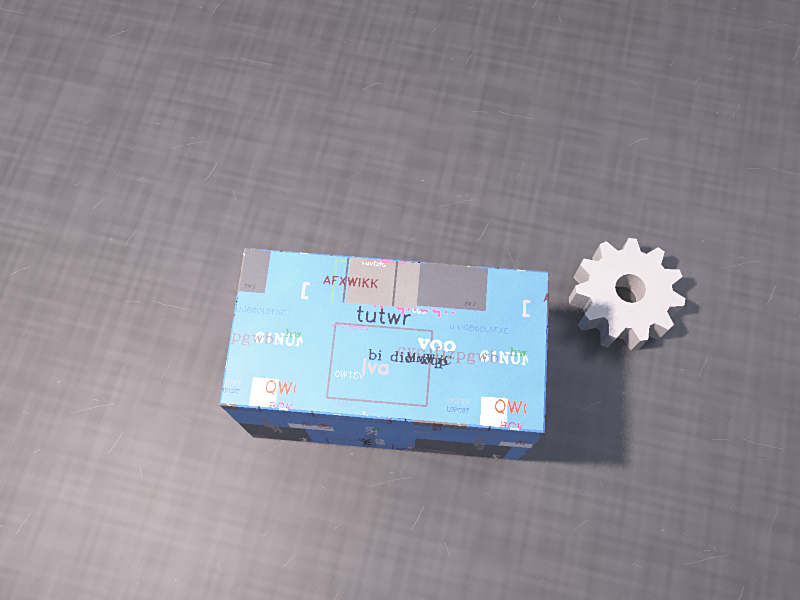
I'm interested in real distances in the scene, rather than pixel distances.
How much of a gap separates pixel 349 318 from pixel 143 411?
0.134 meters

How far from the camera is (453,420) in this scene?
0.327 metres

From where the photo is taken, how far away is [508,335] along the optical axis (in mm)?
338

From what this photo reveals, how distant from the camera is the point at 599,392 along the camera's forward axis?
41.0 cm

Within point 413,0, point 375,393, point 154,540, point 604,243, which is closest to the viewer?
point 375,393

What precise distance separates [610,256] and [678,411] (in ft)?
0.272

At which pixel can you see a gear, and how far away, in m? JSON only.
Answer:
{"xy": [632, 277], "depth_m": 0.414}

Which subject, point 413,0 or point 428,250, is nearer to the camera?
point 428,250

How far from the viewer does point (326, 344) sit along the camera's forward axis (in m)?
0.337

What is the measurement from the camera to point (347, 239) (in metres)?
0.437

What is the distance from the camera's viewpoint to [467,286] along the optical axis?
345 millimetres

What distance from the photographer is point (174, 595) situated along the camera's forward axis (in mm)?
380

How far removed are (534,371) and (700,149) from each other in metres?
0.197

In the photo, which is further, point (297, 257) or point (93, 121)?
point (93, 121)

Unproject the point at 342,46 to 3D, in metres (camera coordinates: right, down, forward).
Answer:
(-0.033, -0.145, 0.476)

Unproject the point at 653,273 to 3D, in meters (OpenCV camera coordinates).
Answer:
(0.125, -0.013, 0.411)

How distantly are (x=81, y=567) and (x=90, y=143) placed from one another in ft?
0.731

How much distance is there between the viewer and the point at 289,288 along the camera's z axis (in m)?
0.345
